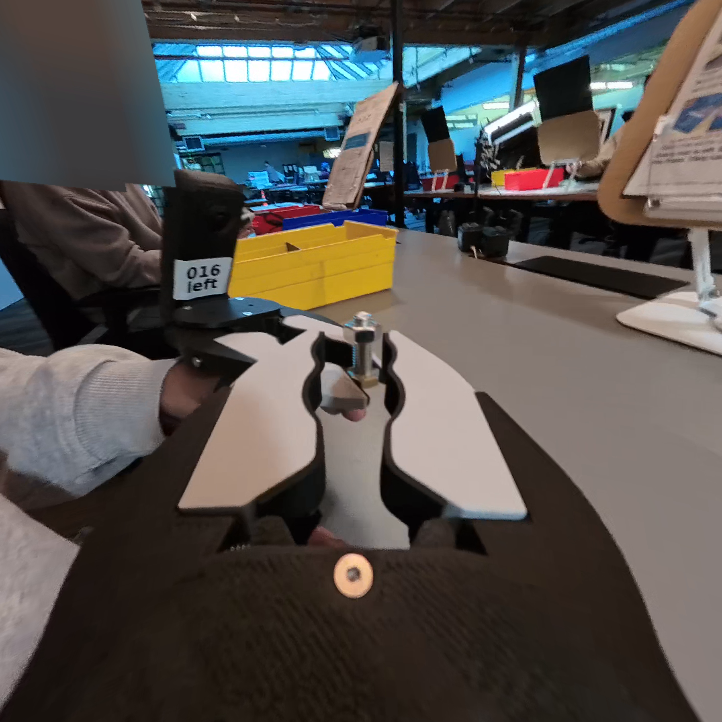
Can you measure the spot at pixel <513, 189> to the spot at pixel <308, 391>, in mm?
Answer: 2567 mm
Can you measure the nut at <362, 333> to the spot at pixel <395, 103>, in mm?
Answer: 1748 mm
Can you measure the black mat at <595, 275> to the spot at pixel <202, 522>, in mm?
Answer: 689 mm
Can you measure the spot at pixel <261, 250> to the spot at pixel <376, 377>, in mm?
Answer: 570 mm
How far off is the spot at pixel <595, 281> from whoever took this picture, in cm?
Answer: 54.0 cm
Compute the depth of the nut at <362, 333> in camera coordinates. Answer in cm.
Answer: 15.0 cm
